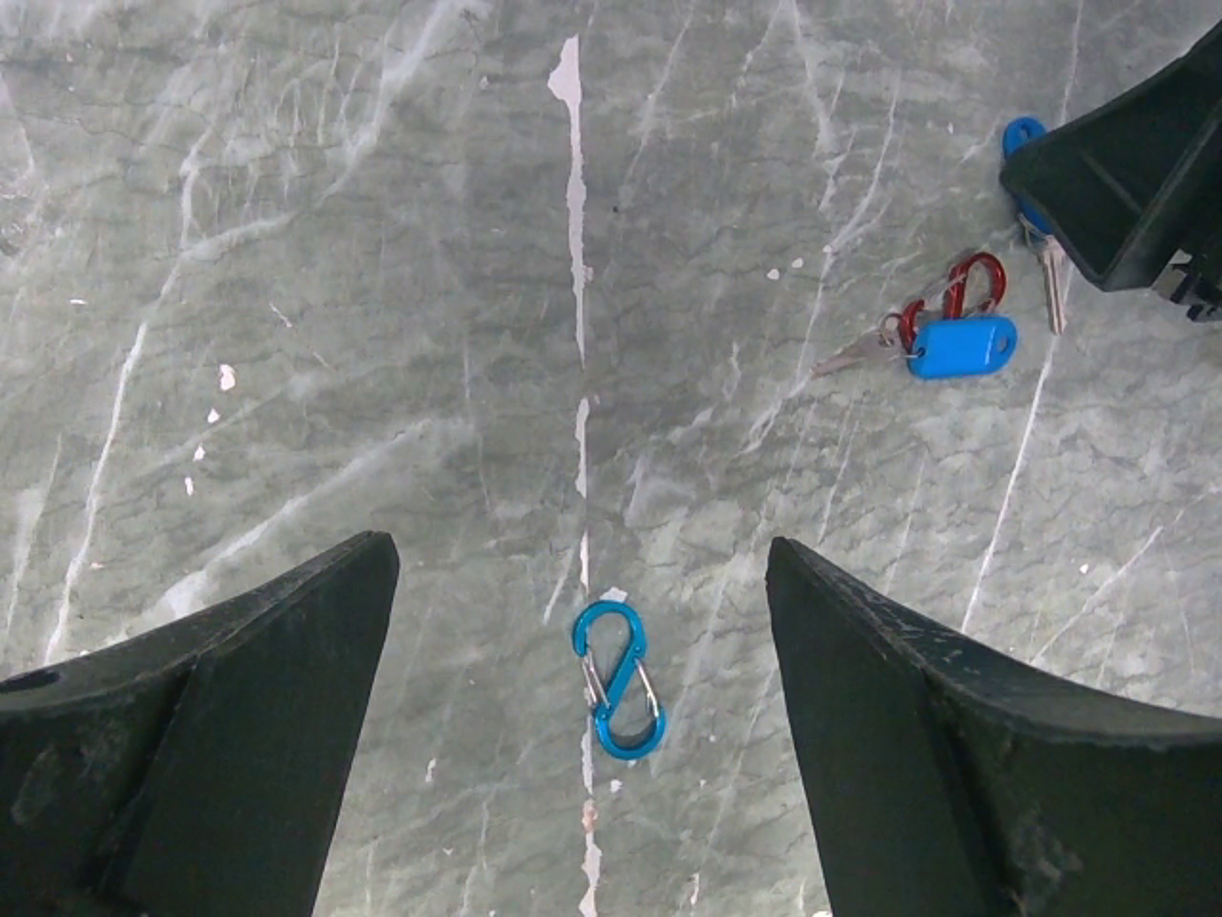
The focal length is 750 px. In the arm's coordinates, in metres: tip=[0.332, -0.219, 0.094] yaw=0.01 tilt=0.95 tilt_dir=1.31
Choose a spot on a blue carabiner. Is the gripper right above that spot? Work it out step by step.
Blue carabiner: pixel (608, 696)
Going straight down, the gripper lands at: (523, 534)
Error right in the image: about 0.027 m
Error up in the image: about -0.050 m
Image right, in the arm's axes = (cos(yaw), sin(yaw)) = (cos(0.01), sin(0.01)) = (1.000, 0.010)
Image up, in the arm's axes = (-sin(yaw), cos(yaw)) = (-0.010, 1.000)
Move = error right * image right + error up * image up = 0.027 * (1.000, 0.010) + (-0.050) * (-0.010, 1.000) = (0.028, -0.050) m
New position = tip + move = (0.332, -0.219) + (0.028, -0.050) = (0.360, -0.269) m
Length of the move = sqrt(0.028^2 + (-0.050)^2) = 0.057 m
Lined up (within 0.02 m)? 0.057 >= 0.02, so no
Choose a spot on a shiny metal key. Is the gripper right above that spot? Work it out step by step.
Shiny metal key: pixel (875, 344)
Going straight down, the gripper lands at: (523, 534)
Error right in the image: about 0.128 m
Error up in the image: about 0.066 m
Image right, in the arm's axes = (cos(yaw), sin(yaw)) = (cos(0.01), sin(0.01)) = (1.000, 0.010)
Image up, in the arm's axes = (-sin(yaw), cos(yaw)) = (-0.010, 1.000)
Move = error right * image right + error up * image up = 0.128 * (1.000, 0.010) + 0.066 * (-0.010, 1.000) = (0.127, 0.067) m
New position = tip + move = (0.332, -0.219) + (0.127, 0.067) = (0.459, -0.152) m
Length of the move = sqrt(0.127^2 + 0.067^2) = 0.144 m
Lined up (within 0.02 m)? 0.144 >= 0.02, so no
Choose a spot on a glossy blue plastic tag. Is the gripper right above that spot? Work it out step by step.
Glossy blue plastic tag: pixel (951, 348)
Going straight down, the gripper lands at: (523, 534)
Error right in the image: about 0.155 m
Error up in the image: about 0.064 m
Image right, in the arm's axes = (cos(yaw), sin(yaw)) = (cos(0.01), sin(0.01)) = (1.000, 0.010)
Image up, in the arm's axes = (-sin(yaw), cos(yaw)) = (-0.010, 1.000)
Move = error right * image right + error up * image up = 0.155 * (1.000, 0.010) + 0.064 * (-0.010, 1.000) = (0.154, 0.066) m
New position = tip + move = (0.332, -0.219) + (0.154, 0.066) = (0.486, -0.153) m
Length of the move = sqrt(0.154^2 + 0.066^2) = 0.168 m
Lined up (within 0.02 m)? 0.168 >= 0.02, so no
